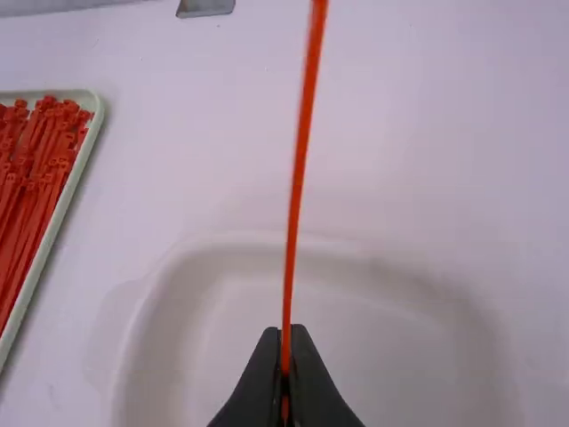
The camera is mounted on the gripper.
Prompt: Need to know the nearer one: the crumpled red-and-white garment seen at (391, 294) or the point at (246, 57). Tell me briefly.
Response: I can't find the crumpled red-and-white garment in this picture.

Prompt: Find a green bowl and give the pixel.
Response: The camera can't see the green bowl from here.

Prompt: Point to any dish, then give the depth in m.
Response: (178, 294), 0.210m

